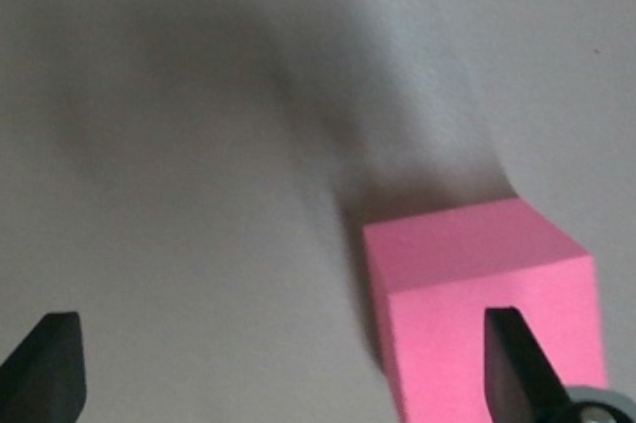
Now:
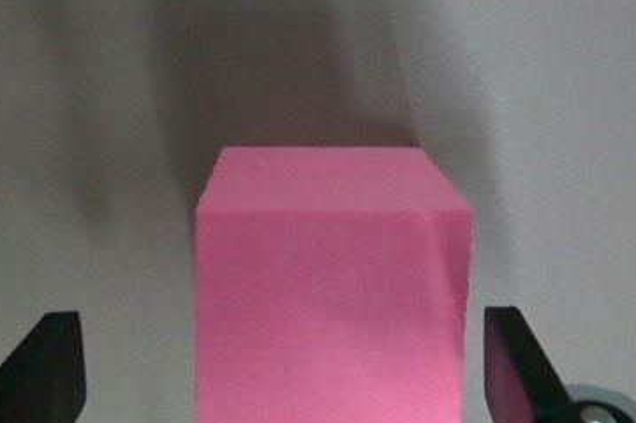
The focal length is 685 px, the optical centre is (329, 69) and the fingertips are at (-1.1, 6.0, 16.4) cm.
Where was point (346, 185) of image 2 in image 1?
[484, 249]
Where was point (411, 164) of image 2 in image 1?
[521, 217]
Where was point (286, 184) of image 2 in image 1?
[437, 256]
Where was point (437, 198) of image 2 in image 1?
[559, 247]
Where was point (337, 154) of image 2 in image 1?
[457, 217]
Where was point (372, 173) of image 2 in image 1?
[496, 232]
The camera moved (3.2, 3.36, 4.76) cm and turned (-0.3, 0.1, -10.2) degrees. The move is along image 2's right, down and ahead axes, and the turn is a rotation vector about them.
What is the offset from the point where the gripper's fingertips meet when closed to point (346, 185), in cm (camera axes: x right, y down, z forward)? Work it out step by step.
Same point in image 1: (484, 249)
Lens distortion: small
Without the rotation = (484, 249) rotated by (0.3, -0.1, 10.2) degrees = (449, 270)
Parallax in x = 449 - 346 = 103 px
Pixels from centre = 449 - 329 = 120 px
Depth = (focal length × move right - pixels from centre × move ahead) / parallax = (685 × 3.2 - 120 × 4.76) / 103 = (2192 - 571.2) / 103 = 1620.8 / 103 = 15.7 cm
Right of the camera = (x - centre x) × depth / focal length = (346 - 329) × 15.7 / 685 = 0.4 cm
Down from the camera = (y - centre y) × depth / focal length = (185 - 69) × 15.7 / 685 = 2.7 cm
From the fingertips = (right, down, depth) - fingertips = (0.4, 2.7, 15.7) - (-1.1, 6.0, 16.4) = (1.5, -3.3, -0.7) cm
Is that point where the fingertips would close? no
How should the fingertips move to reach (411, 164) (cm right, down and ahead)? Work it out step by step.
Same point in image 1: (521, 217)
Lens distortion: small
Without the rotation = (521, 217) rotated by (0.3, -0.1, 10.2) degrees = (491, 245)
Parallax in y = 245 - 164 = 81 px
Pixels from centre = 245 - 69 = 176 px
Depth = (focal length × move down - pixels from centre × move ahead) / parallax = (685 × 3.36 - 176 × 4.76) / 81 = (2301.6 - 837.76) / 81 = 1463.84 / 81 = 18.1 cm
Right of the camera = (x - centre x) × depth / focal length = (411 - 329) × 18.1 / 685 = 2.2 cm
Down from the camera = (y - centre y) × depth / focal length = (164 - 69) × 18.1 / 685 = 2.5 cm
From the fingertips = (right, down, depth) - fingertips = (2.2, 2.5, 18.1) - (-1.1, 6.0, 16.4) = (3.3, -3.5, 1.7) cm
Is that point where the fingertips would close? no
